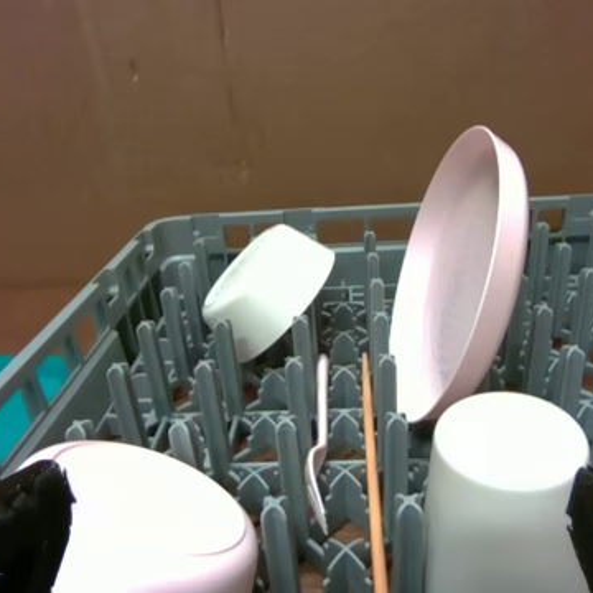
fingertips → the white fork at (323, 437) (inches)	10
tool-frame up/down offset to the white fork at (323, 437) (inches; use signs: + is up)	-6
